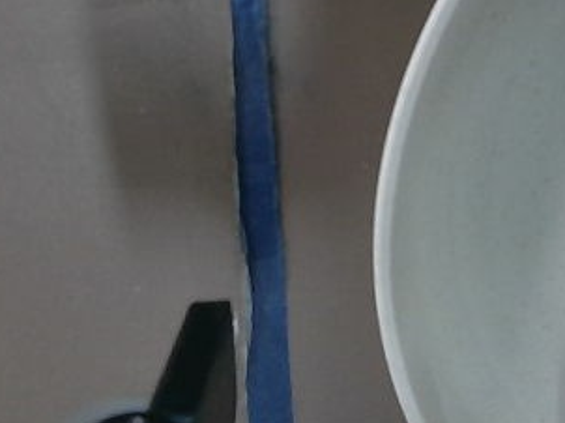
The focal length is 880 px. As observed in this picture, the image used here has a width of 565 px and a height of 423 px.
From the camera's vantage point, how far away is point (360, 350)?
8.02 inches

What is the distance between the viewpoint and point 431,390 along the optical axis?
0.188 metres

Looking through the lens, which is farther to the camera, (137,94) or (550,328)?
(550,328)

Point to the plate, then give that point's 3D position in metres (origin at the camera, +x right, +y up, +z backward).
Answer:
(560, 169), at (0.060, 0.009, -0.186)

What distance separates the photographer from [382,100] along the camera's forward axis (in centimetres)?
17.9

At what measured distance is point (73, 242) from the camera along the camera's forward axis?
0.631 ft

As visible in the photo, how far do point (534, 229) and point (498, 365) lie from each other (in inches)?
1.38

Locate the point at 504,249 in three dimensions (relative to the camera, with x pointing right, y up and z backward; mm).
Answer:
(49, -9, -193)

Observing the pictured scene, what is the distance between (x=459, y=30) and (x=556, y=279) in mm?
64

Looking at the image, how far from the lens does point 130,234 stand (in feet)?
0.628

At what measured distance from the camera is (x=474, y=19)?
169 millimetres

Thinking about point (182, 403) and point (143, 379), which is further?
point (143, 379)

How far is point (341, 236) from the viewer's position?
19.2 cm

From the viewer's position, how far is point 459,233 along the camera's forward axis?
192 millimetres

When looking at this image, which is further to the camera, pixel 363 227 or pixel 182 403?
pixel 363 227

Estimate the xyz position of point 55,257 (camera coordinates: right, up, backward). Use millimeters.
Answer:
(-48, -10, -194)

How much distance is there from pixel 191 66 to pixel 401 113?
43 mm
